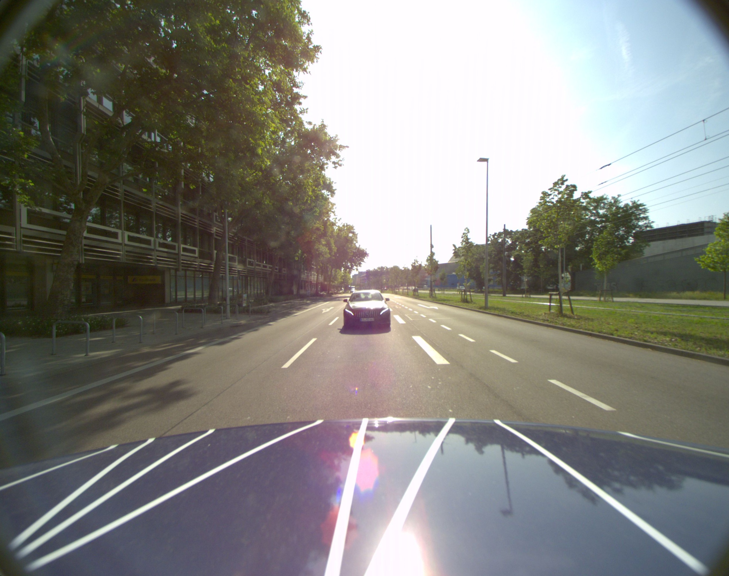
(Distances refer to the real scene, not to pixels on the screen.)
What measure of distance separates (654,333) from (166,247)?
2936 centimetres

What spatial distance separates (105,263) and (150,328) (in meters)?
9.43

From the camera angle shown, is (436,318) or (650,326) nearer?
(650,326)

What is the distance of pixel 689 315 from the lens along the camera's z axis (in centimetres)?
1089

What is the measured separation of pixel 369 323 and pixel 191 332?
7.72 meters

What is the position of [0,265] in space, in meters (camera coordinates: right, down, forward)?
(-20.04, -1.37, 14.04)

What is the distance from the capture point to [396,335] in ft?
28.7

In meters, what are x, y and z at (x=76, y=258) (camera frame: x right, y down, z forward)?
(-11.55, -1.30, 10.23)

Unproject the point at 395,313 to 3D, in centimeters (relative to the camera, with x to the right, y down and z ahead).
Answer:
(187, 139, 1597)

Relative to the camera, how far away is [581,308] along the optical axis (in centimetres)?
1463

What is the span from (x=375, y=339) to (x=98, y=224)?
21.9m

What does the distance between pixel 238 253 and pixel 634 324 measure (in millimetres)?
36763

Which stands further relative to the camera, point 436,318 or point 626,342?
point 436,318

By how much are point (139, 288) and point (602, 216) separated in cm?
7861

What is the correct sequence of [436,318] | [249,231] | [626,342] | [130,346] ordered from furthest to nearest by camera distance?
[249,231]
[436,318]
[130,346]
[626,342]

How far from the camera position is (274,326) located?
12.2m

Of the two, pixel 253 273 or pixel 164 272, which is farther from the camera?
pixel 253 273

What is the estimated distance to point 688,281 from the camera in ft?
102

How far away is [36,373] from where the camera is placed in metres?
5.61

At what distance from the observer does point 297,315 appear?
17.2 meters

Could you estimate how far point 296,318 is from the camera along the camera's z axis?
15.1 meters

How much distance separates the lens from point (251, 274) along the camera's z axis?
37.3 meters

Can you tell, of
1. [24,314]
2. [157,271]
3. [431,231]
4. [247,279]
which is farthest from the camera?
[247,279]
